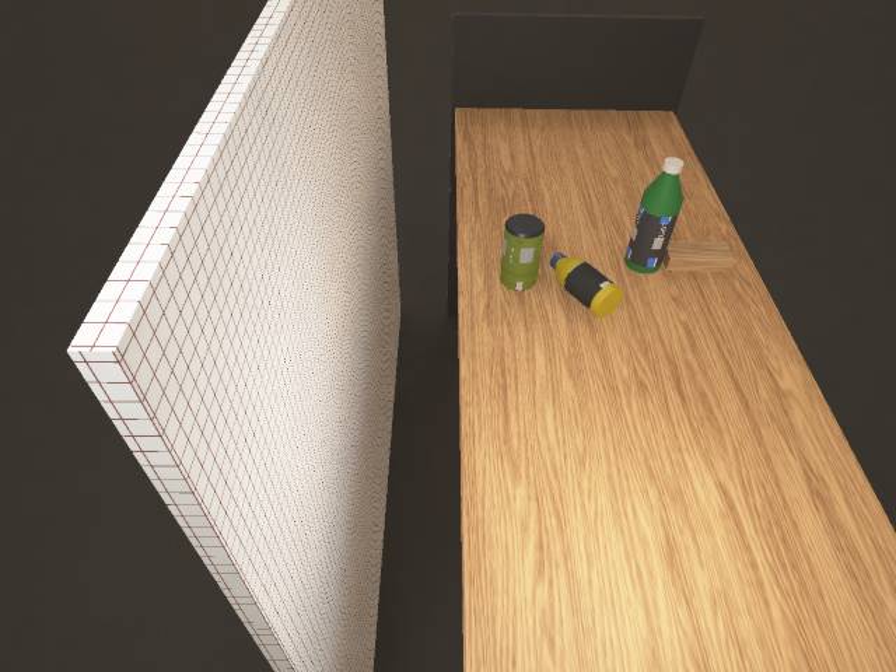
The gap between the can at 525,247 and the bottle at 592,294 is 2.3 cm.
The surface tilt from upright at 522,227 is 88 deg.
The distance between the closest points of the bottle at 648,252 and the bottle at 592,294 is 9.4 cm.
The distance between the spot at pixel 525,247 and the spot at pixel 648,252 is 23.9 cm.
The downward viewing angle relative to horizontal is 47 deg.
